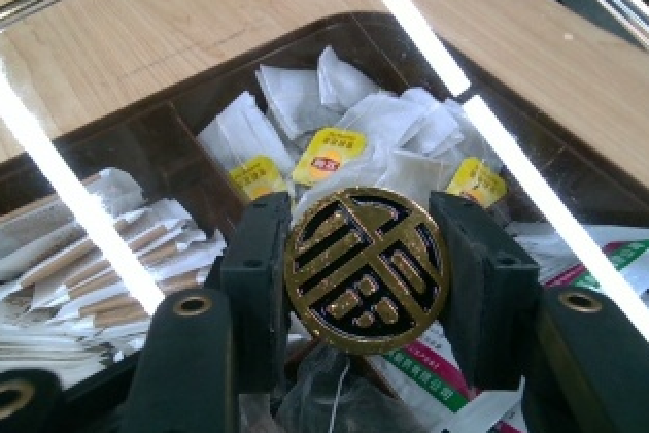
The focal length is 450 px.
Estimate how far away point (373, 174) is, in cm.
18.7
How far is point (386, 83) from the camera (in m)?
0.25
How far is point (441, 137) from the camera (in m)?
0.20
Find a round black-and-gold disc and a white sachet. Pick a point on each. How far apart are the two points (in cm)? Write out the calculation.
Round black-and-gold disc: pixel (367, 264), depth ≈ 8.9 cm
White sachet: pixel (347, 85), depth ≈ 23.4 cm
Gap in the image plane ≈ 7.1 cm
Depth gap = 23.4 - 8.9 = 14.5 cm
Total distance = √(gap in the image plane² + depth gap²) = √(7.1² + 14.5²) = 16.1 cm
